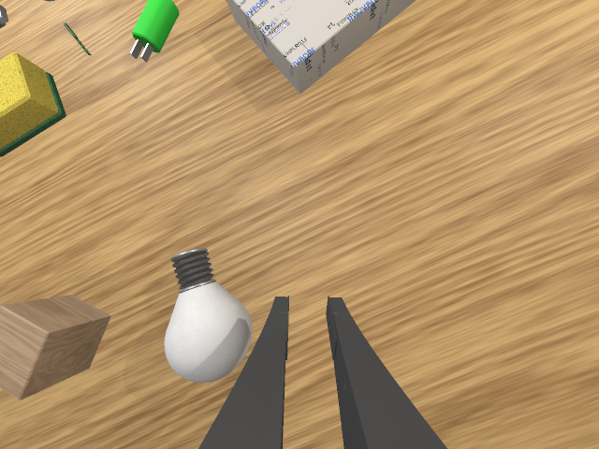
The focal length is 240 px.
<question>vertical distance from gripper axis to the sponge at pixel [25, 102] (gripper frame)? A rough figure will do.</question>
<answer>108 millimeters up.</answer>
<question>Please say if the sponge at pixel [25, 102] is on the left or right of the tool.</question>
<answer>Left.</answer>
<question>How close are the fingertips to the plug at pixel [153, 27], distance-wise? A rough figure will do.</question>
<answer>Around 279 millimeters.</answer>
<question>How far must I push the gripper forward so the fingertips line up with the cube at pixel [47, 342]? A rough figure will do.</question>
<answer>Around 14 millimeters.</answer>
